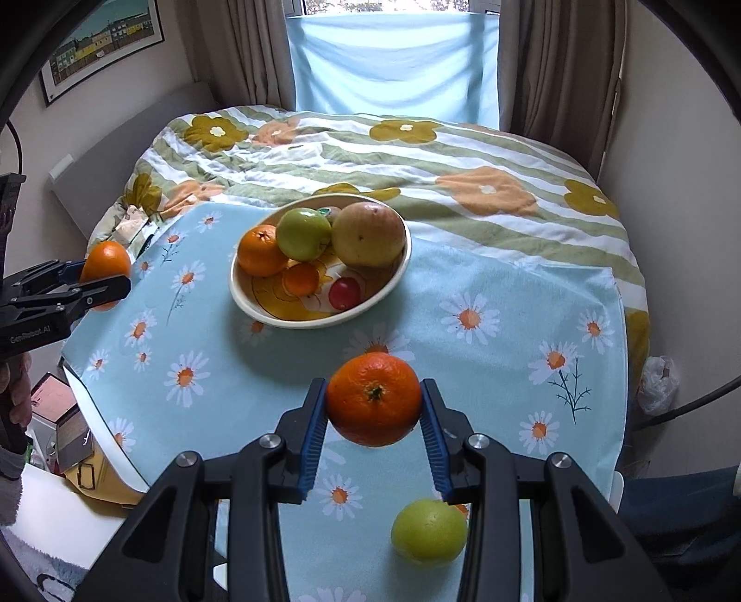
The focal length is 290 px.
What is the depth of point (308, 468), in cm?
7.0
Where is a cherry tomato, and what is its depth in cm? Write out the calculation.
Position in the image: (346, 289)
Endpoints: (328, 299), (359, 287)
Span in pixels = √((359 - 328)² + (299 - 287)²) = 33 px
Physical span ≈ 3.1 cm
Depth = focal length · physical span / span in pixels = 290 · 3.1 / 33 = 27.2 cm
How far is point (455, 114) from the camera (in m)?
1.139
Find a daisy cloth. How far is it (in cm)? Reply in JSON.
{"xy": [523, 348], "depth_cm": 24.2}
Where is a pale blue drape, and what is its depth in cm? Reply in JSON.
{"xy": [384, 82], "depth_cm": 109.2}
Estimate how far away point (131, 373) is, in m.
0.256
